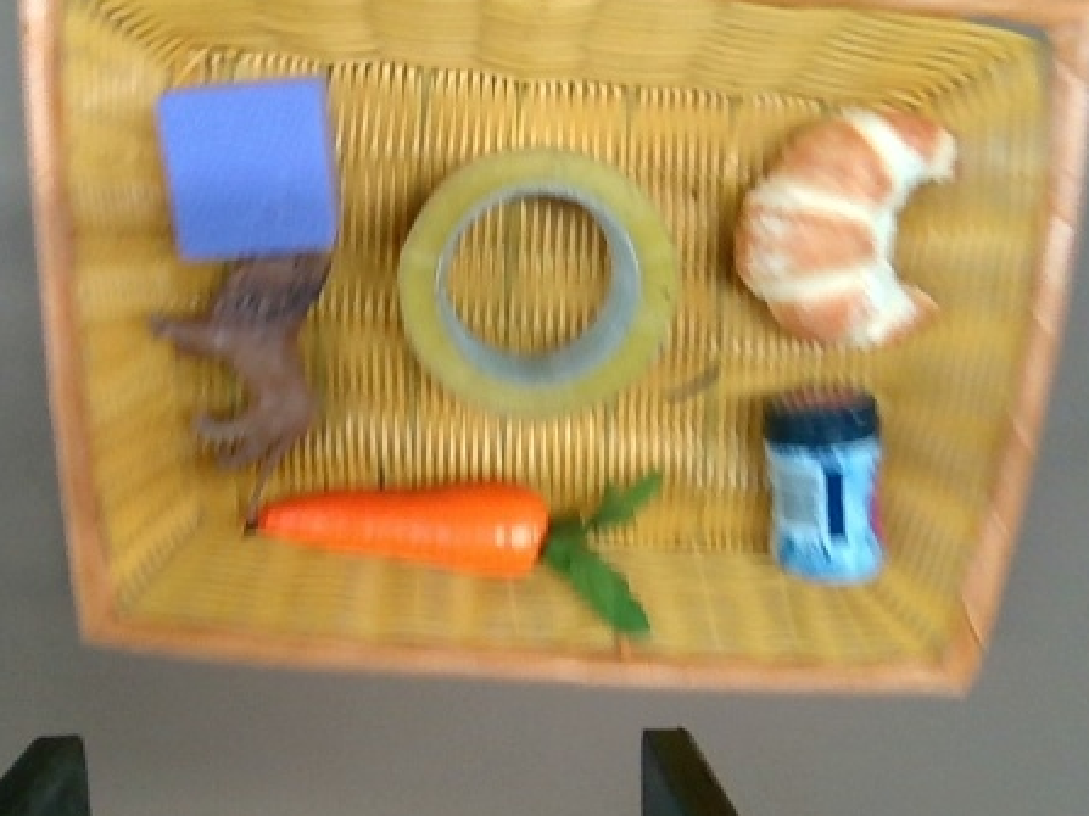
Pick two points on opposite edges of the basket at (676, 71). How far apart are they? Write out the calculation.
True size ≈ 39.7 cm
Edge pixels: (42, 288), (1056, 349)
Apparent size = sqrt((1056 - 42)^2 + (349 - 288)^2) = 1016 px
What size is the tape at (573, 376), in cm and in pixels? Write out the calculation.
True size ≈ 11.1 cm
Edge pixels: (398, 281), (676, 281)
Apparent size = 676 - 398 = 278 px
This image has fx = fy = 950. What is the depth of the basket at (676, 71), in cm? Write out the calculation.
Distance = focal length * true size / apparent size = 950 * 39.7 / 1016 = 37.1 cm
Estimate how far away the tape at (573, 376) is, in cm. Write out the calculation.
Distance = focal length * true size / apparent size = 950 * 11.1 / 278 = 37.9 cm
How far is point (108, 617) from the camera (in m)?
0.401
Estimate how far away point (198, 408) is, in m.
0.436
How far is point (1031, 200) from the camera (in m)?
0.363
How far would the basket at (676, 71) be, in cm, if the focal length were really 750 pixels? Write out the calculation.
Distance = focal length * true size / apparent size = 750 * 39.7 / 1016 = 29.3 cm
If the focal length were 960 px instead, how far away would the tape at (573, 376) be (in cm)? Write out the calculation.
Distance = focal length * true size / apparent size = 960 * 11.1 / 278 = 38.3 cm
